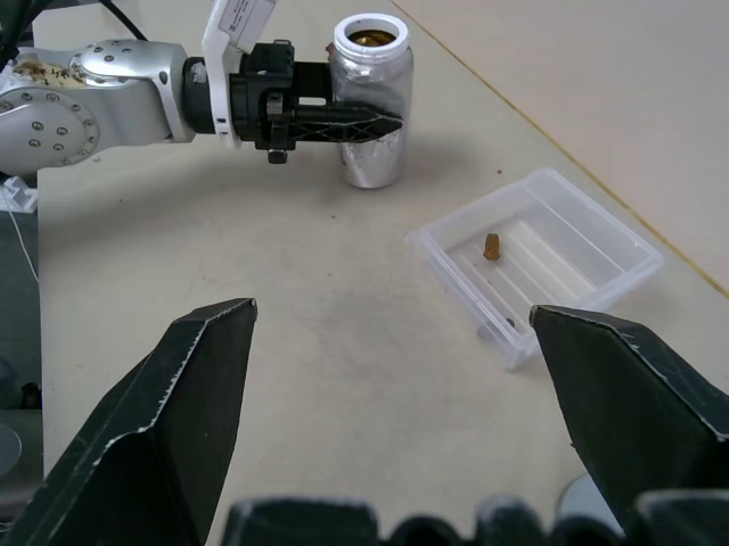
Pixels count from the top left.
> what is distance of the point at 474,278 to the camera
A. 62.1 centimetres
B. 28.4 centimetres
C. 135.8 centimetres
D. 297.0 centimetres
B
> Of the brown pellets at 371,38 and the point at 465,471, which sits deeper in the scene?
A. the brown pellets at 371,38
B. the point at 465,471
A
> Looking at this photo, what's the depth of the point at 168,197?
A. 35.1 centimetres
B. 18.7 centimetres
A
